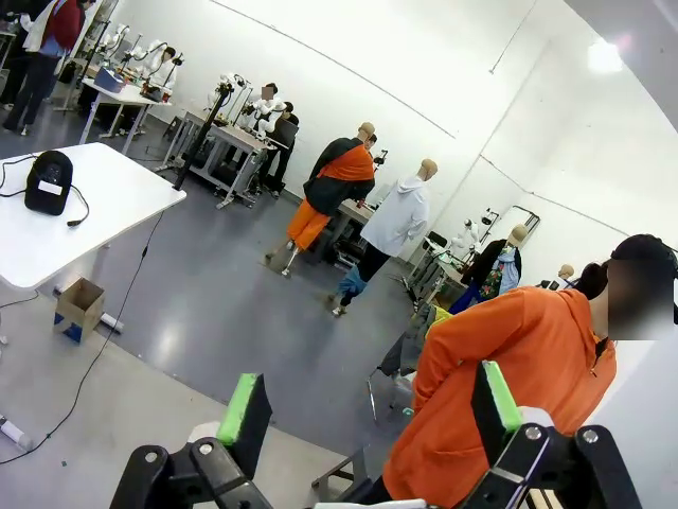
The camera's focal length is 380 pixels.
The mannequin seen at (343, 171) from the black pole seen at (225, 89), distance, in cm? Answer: 183.9 cm.
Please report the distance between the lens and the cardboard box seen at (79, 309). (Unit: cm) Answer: 151.2 cm.
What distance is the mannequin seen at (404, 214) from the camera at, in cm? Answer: 319.5 cm.
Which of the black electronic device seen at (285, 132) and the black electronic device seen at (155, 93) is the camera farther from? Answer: The black electronic device seen at (285, 132).
